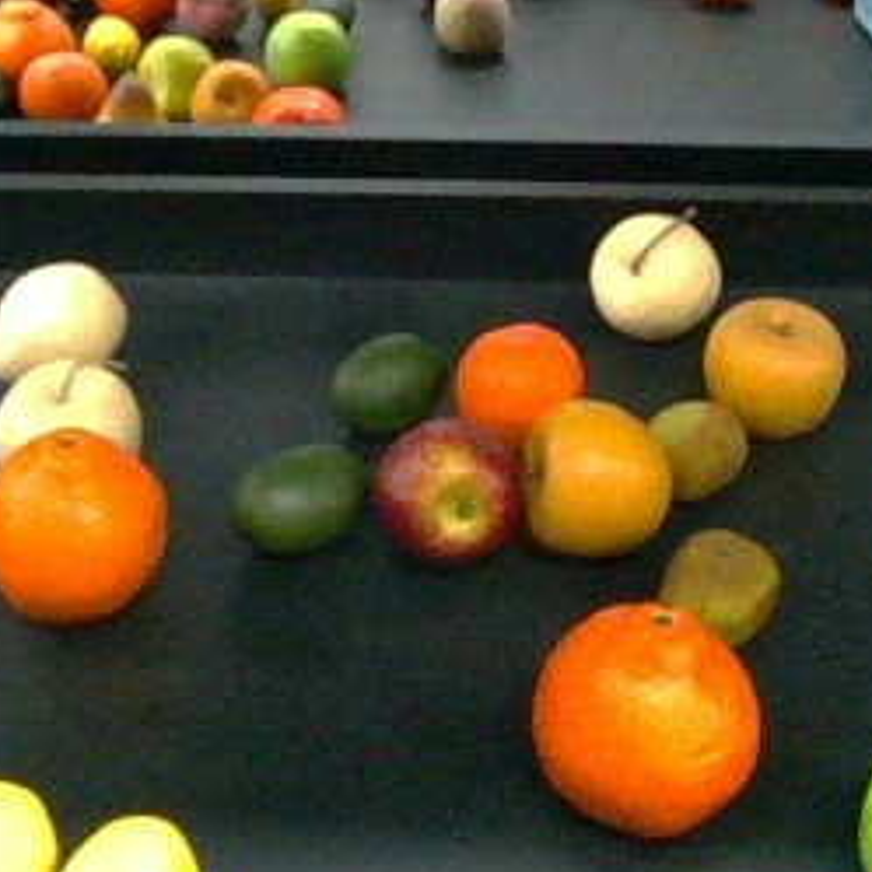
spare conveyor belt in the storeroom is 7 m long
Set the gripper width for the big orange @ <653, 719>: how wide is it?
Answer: ~9.7 cm
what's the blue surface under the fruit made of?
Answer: Surface is black, not blue; material unclear
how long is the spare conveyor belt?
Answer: 7 m
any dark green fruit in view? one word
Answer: Yes
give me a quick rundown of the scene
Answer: Assorted round fruit is spread over a black surface, in orange, cream, dark green, red and brownish yellow. Behind a raised black edge at the back there's another black area with more mixed fruit clustered on the left.
